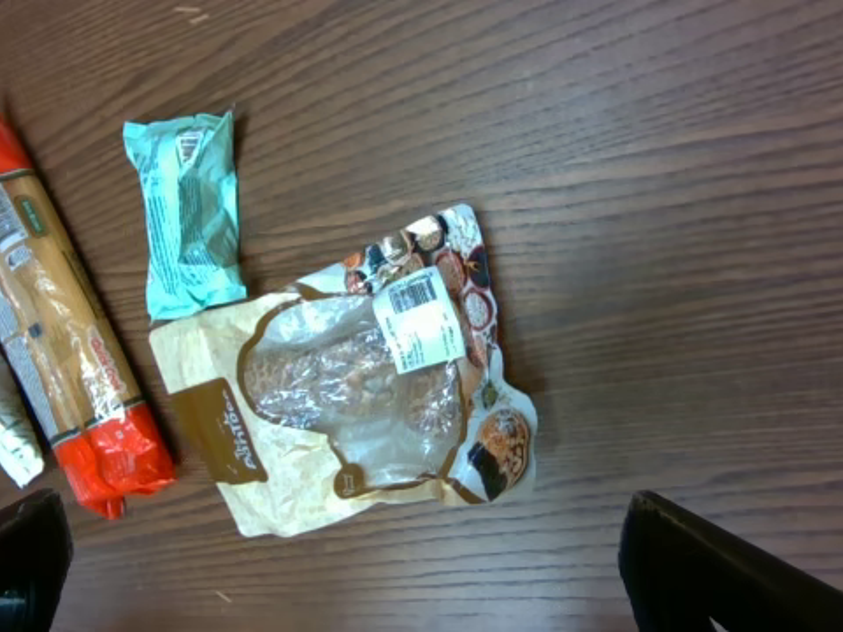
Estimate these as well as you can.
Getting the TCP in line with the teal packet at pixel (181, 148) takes 0.094 metres left and 0.022 metres up.
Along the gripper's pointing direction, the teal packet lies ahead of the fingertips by 0.265 metres.
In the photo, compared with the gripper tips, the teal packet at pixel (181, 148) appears higher.
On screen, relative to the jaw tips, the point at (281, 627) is lower.
